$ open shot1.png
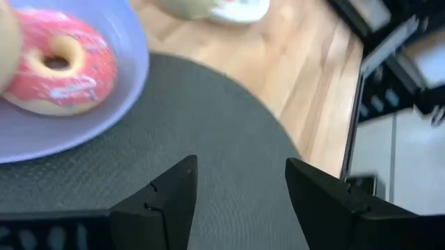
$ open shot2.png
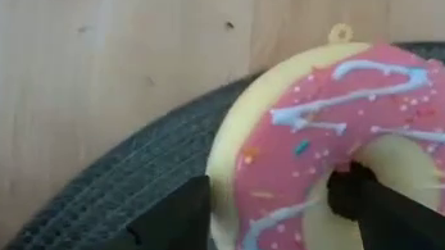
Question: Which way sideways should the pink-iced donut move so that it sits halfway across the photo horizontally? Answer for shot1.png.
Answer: right

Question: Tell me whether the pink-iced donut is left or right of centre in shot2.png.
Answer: right

